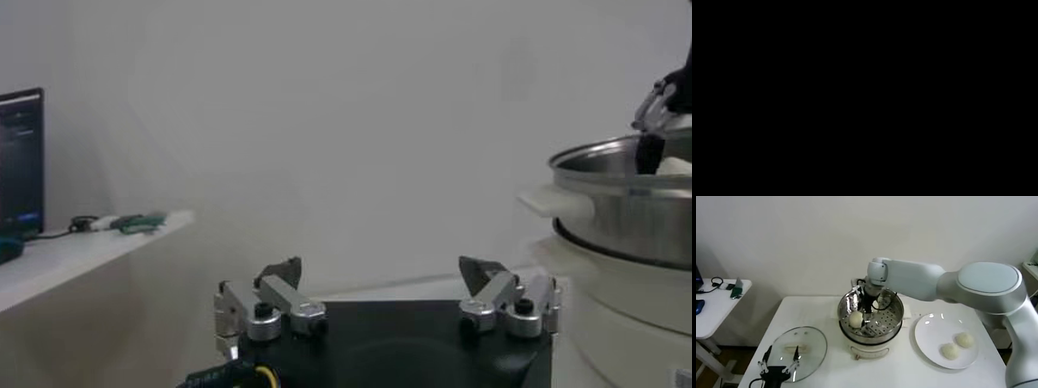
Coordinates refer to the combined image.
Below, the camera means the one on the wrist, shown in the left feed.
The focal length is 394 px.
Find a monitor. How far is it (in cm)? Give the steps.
Position in the image: (7, 161)
Edges: (9, 93), (9, 221)
Size in pixels = 221 − 93 = 128 px
Real size ≈ 21.8 cm
Distance = focal length × real size / size in pixels = 394 × 21.8 / 128 = 67.1 cm
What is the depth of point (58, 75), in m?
0.74
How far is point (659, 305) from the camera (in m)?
0.31
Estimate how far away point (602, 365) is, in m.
0.37
